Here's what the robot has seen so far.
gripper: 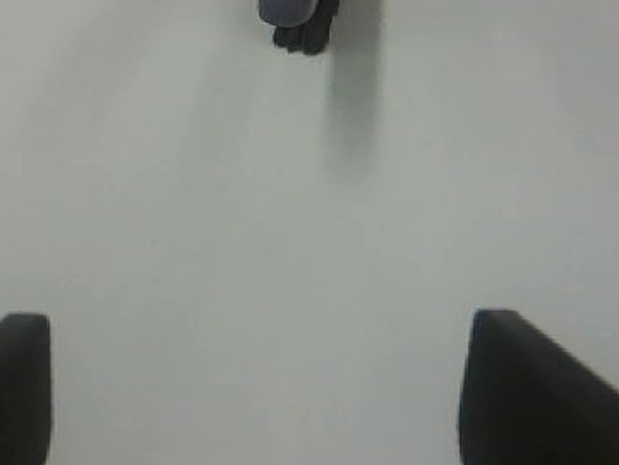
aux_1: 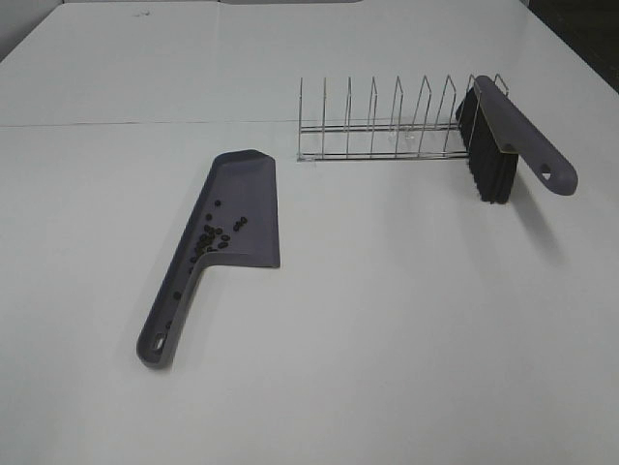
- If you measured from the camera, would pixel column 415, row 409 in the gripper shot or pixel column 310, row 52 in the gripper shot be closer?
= pixel column 415, row 409 in the gripper shot
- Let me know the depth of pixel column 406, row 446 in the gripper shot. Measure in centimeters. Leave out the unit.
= 39.5
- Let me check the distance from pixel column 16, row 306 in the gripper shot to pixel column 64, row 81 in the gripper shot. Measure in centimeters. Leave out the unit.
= 16.9
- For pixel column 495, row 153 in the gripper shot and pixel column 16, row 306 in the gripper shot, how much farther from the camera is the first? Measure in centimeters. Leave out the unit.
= 8.5
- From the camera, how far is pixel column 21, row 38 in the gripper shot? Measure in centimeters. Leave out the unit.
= 55.7
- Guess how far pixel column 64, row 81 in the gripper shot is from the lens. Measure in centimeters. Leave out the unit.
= 53.2
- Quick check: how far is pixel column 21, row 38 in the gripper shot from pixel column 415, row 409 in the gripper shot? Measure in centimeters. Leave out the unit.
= 35.3
